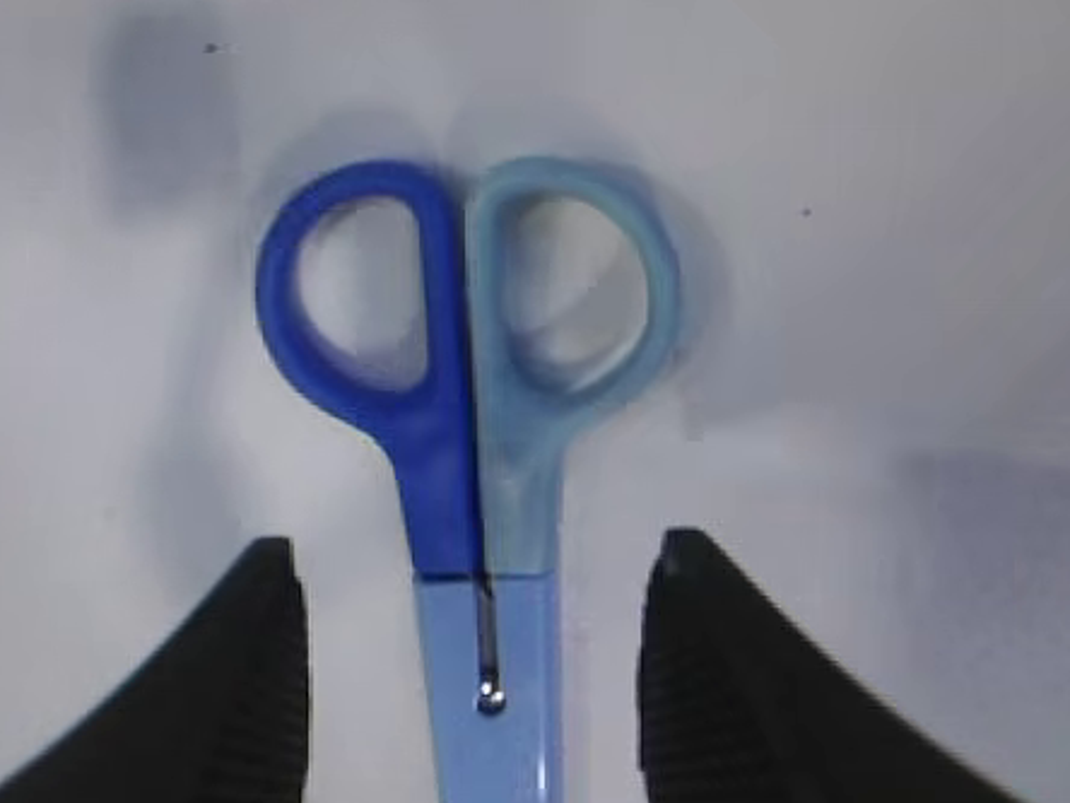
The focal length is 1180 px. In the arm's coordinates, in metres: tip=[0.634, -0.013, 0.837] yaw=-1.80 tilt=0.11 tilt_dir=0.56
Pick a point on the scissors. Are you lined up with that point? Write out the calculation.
Scissors: at (466, 485)
Spot straight below the gripper: (480, 435)
Gap right in the picture ≈ -0.001 m
Gap up in the picture ≈ -0.007 m
Picture right, in the arm's axes = (cos(yaw), sin(yaw)) = (cos(-1.80), sin(-1.80)) = (-0.227, -0.974)
Picture up, in the arm's axes = (-sin(yaw), cos(yaw)) = (0.974, -0.227)
Move = gap right × picture right + gap up × picture up = -0.001 × (-0.227, -0.974) + (-0.007) × (0.974, -0.227) = (-0.007, 0.003) m
New position = tip + move = (0.634, -0.013) + (-0.007, 0.003) = (0.627, -0.010) m
Distance to move = √((-0.007)² + 0.003²) = 0.008 m
Lined up (within 0.02 m)? 0.008 < 0.02, so yes
